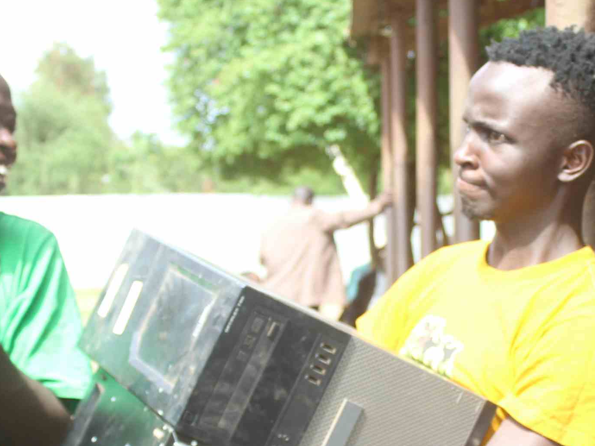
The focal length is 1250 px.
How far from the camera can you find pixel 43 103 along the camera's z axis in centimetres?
5171

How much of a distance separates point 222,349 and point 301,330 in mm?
111

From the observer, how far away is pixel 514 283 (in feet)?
6.14

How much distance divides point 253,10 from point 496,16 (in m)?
8.37

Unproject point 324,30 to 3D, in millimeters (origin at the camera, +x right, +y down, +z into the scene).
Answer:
(389, -2659, 17677)

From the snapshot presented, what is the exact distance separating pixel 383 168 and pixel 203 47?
265 inches

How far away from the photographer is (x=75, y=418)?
2.15m

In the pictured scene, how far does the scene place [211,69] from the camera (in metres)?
19.8

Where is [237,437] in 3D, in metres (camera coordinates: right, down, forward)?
(-0.08, 0.29, 1.69)

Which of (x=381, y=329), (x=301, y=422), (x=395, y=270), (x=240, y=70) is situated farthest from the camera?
(x=240, y=70)

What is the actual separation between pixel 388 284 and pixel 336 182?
1100 inches

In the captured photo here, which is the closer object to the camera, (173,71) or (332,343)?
(332,343)

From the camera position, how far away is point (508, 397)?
5.72ft

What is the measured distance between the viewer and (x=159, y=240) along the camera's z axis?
1.96 metres

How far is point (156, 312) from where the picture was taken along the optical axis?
1870 millimetres

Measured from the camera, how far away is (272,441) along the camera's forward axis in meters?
1.69

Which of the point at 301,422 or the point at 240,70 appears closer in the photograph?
the point at 301,422

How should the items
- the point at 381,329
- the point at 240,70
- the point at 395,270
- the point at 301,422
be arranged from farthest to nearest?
the point at 240,70 → the point at 395,270 → the point at 381,329 → the point at 301,422

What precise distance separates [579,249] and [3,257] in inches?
41.7

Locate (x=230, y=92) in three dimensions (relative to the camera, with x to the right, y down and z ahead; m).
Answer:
(-0.97, -1.93, 18.99)

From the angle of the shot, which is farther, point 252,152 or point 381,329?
point 252,152

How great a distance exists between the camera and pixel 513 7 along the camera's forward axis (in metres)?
10.5

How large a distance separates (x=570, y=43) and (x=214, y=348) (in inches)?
31.3
